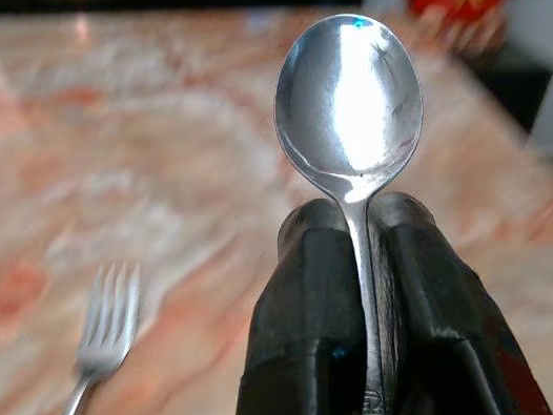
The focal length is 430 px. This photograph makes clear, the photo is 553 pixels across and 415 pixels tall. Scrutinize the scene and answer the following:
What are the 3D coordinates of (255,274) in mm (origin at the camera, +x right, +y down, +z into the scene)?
(-11, 39, 245)

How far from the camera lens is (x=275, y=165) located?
1.121 feet

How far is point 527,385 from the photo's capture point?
62 mm

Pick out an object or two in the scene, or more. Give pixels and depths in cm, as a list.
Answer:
- spoon (350, 97): 11.7 cm

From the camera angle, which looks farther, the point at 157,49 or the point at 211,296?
the point at 157,49

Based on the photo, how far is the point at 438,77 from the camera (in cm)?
49.1

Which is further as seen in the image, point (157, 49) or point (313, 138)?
point (157, 49)

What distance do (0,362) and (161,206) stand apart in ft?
0.44

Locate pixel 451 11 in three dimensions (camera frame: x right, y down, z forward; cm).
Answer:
(45.6, -51.1, 109.8)

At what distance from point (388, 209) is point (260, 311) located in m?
0.04

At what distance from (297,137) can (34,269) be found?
21.3 cm

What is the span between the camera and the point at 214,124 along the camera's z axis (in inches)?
16.06

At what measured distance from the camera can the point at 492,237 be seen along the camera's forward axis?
0.861ft

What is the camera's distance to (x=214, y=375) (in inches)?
7.65

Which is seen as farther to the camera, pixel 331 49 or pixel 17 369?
pixel 17 369

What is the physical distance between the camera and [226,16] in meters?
0.81

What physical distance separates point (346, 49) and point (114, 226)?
0.22 meters

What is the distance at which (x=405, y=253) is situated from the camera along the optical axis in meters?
0.07
